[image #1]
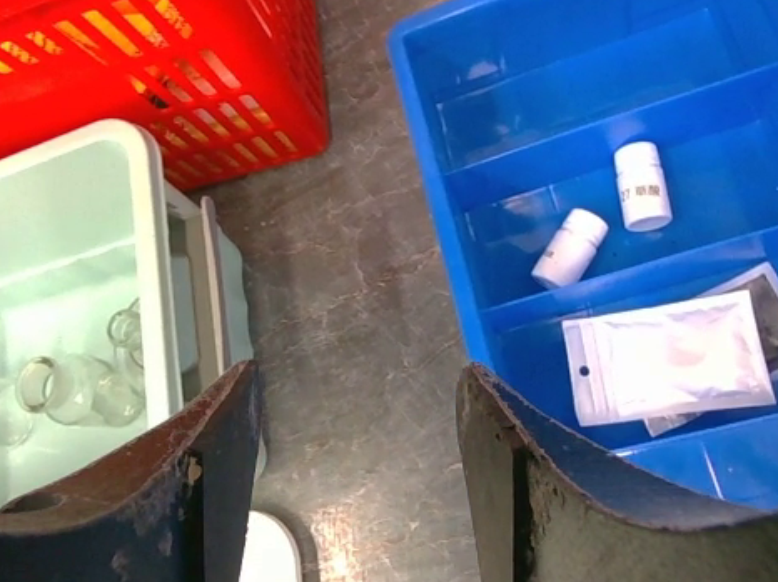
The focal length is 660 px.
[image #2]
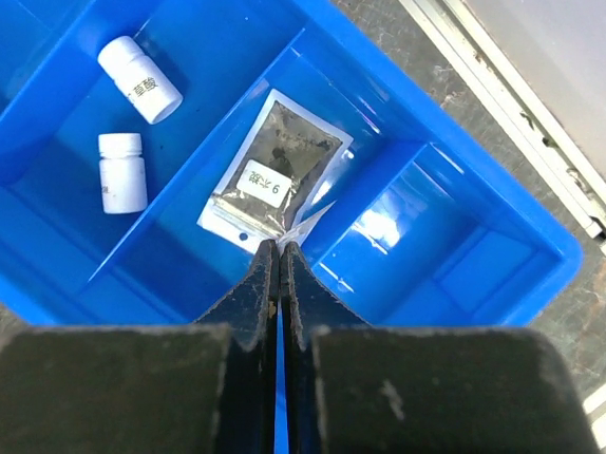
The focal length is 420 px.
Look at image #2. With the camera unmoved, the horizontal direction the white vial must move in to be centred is right.
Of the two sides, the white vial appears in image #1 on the right.
